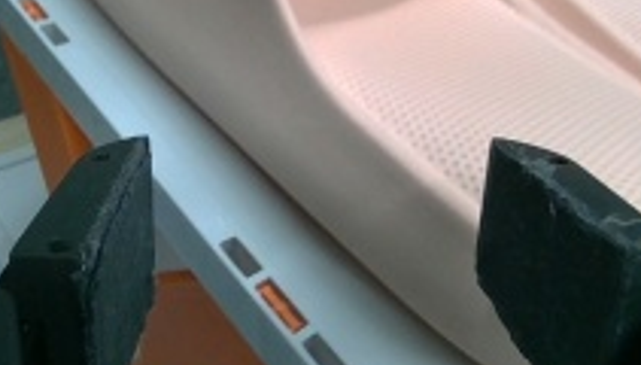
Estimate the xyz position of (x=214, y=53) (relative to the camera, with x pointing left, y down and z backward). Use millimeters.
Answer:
(24, -29, -148)

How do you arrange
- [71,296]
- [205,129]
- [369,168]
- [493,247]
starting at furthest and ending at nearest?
1. [205,129]
2. [369,168]
3. [493,247]
4. [71,296]

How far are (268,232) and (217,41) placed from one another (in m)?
0.045

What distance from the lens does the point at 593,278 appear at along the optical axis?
7.6 cm

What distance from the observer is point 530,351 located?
0.292ft

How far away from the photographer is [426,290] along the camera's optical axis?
0.423 ft

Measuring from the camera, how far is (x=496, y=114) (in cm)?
14.6

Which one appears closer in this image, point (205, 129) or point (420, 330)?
point (420, 330)

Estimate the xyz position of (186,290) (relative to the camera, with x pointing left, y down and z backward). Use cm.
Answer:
(3.3, 2.6, -16.1)

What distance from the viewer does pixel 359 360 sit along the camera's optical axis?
0.418ft

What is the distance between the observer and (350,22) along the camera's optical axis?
0.164 metres

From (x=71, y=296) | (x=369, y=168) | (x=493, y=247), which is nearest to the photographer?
(x=71, y=296)

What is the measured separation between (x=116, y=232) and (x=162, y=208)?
0.218 feet

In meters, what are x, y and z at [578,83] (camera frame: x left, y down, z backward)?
(-0.061, -0.024, -0.161)

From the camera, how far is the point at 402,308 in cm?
13.9

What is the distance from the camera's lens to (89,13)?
17.7cm

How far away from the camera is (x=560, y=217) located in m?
0.082

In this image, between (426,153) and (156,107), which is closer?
(426,153)

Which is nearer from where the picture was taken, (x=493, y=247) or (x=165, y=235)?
(x=493, y=247)

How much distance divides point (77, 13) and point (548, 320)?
14.7 cm

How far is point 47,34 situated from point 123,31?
0.020m

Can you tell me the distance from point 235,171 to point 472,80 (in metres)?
0.058

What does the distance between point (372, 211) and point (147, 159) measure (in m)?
0.050
